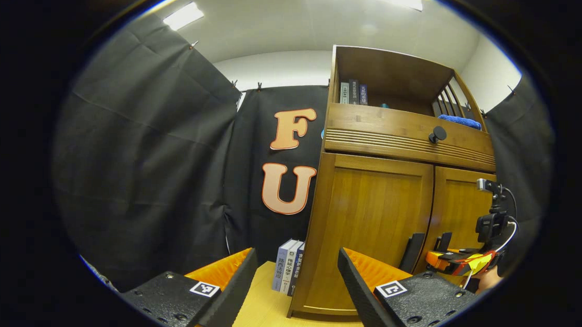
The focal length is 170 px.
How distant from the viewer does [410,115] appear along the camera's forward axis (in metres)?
0.34

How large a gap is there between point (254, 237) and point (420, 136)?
3.510 feet

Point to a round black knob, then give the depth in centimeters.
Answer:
[439,133], 26.7 centimeters

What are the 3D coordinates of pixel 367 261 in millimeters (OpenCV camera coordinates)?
(62, 92, 105)

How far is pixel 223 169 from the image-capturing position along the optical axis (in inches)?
39.97

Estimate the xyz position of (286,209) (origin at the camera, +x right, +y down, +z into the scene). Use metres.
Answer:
(-0.028, 0.295, 0.900)

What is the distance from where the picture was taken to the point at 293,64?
1.51 meters

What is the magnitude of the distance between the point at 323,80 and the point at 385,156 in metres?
1.02

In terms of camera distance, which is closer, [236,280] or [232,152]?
[236,280]

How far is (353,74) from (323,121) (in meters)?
0.36

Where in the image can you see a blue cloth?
[459,121]

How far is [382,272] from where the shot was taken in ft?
0.27

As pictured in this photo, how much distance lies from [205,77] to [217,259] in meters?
1.28

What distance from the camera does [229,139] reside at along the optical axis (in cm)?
108.2

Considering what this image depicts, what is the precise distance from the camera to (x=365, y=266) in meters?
0.10

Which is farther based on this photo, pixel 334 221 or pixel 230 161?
pixel 230 161

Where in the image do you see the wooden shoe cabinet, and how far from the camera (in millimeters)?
[384,135], 347 millimeters

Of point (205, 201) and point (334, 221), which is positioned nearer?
point (334, 221)

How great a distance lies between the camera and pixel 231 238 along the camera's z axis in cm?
93.7

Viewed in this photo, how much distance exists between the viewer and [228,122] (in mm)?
1086
